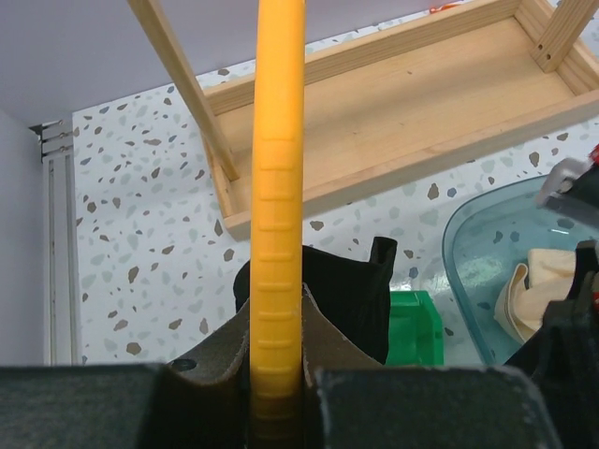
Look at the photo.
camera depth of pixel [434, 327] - 380 mm
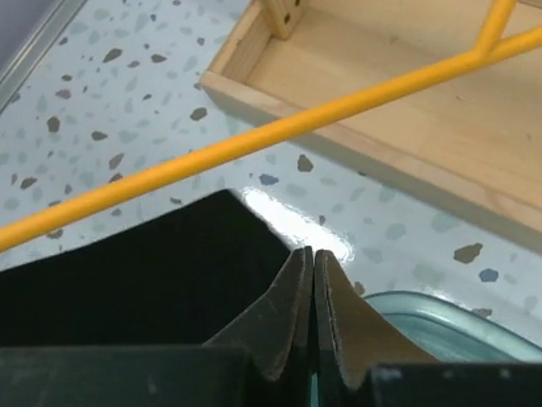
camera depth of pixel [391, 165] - 427 mm
